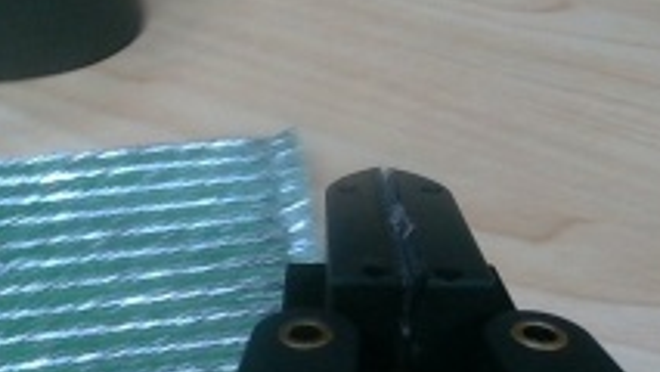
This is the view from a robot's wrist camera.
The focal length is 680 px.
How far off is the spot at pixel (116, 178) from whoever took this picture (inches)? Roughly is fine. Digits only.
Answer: 7
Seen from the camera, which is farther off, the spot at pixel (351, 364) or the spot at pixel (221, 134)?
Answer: spot at pixel (221, 134)
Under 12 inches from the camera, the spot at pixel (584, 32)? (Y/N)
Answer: Y
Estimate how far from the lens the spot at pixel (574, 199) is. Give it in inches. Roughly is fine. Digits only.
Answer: 8
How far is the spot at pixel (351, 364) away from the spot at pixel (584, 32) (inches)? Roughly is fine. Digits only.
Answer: 8
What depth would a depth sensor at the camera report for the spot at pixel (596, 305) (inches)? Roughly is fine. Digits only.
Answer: 7
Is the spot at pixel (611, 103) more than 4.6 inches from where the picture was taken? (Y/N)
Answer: Y
